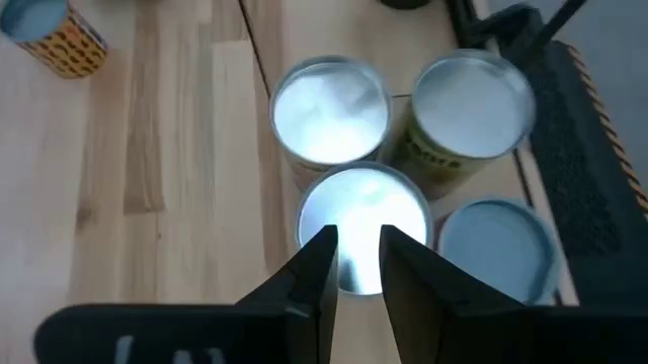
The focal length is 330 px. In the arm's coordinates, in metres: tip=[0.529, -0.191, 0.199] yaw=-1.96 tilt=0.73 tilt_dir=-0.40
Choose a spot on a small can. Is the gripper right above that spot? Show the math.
Small can: at (329, 102)
Where the gripper would land: (338, 285)
Offset right in the picture ~ -0.009 m
Offset up in the picture ~ 0.087 m
Picture right, in the arm's axes = (cos(yaw), sin(yaw)) = (cos(-1.96), sin(-1.96)) = (-0.379, -0.925)
Picture up, in the arm's axes = (-sin(yaw), cos(yaw)) = (0.925, -0.379)
Move = offset right * picture right + offset up * picture up = -0.009 * (-0.379, -0.925) + 0.087 * (0.925, -0.379) = (0.084, -0.025) m
Target = tip + move = (0.529, -0.191) + (0.084, -0.025) = (0.613, -0.216) m
Length of the move = sqrt(0.084**2 + (-0.025)**2) = 0.088 m
Lined up (within 0.02 m)? 0.088 >= 0.02, so no
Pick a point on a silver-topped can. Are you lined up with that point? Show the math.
Silver-topped can: at (469, 116)
Where the gripper would land: (338, 285)
Offset right in the picture ~ 0.069 m
Offset up in the picture ~ 0.080 m
Picture right, in the arm's axes = (cos(yaw), sin(yaw)) = (cos(-1.96), sin(-1.96)) = (-0.379, -0.925)
Picture up, in the arm's axes = (-sin(yaw), cos(yaw)) = (0.925, -0.379)
Move = offset right * picture right + offset up * picture up = 0.069 * (-0.379, -0.925) + 0.080 * (0.925, -0.379) = (0.048, -0.094) m
Target = tip + move = (0.529, -0.191) + (0.048, -0.094) = (0.577, -0.285) m
Length of the move = sqrt(0.048**2 + (-0.094)**2) = 0.106 m
Lined up (within 0.02 m)? 0.106 >= 0.02, so no
